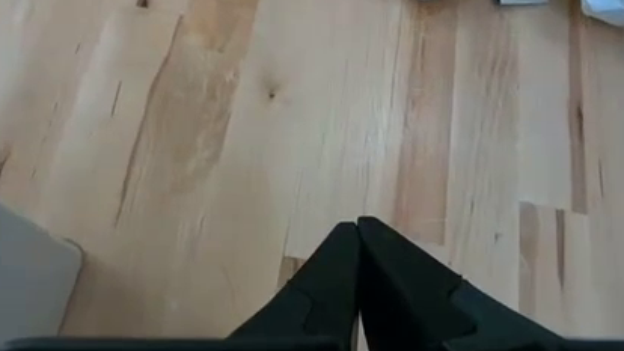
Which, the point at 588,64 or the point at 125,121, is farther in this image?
the point at 588,64

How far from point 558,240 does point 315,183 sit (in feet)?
0.471

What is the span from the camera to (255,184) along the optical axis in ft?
0.888

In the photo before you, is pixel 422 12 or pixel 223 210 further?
pixel 422 12

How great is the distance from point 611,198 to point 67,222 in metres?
0.310

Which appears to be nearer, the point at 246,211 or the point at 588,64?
the point at 246,211

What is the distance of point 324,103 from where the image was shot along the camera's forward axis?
29.1 cm

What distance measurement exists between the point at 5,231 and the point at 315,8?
22.3 cm

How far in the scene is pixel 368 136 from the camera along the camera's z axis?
0.942 ft

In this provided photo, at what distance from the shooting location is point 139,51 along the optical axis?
28.9cm

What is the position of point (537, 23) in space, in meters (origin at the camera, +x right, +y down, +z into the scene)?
(0.155, -0.105, 0.328)

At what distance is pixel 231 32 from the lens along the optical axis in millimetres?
300

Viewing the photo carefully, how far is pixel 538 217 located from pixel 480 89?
0.086m

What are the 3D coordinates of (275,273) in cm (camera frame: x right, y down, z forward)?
(-1.9, 5.1, 25.6)

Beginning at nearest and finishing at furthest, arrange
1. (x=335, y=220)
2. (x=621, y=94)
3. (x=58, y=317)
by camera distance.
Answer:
(x=58, y=317), (x=335, y=220), (x=621, y=94)

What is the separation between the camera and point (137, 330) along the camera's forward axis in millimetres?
241

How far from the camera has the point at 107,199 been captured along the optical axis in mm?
259

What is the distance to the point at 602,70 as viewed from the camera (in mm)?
322

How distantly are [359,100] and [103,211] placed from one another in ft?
0.514

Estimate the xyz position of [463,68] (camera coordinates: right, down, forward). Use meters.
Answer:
(0.097, -0.069, 0.310)

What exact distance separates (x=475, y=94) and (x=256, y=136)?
0.459 feet

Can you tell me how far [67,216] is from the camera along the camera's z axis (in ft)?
0.836

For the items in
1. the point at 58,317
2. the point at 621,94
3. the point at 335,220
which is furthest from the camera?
the point at 621,94
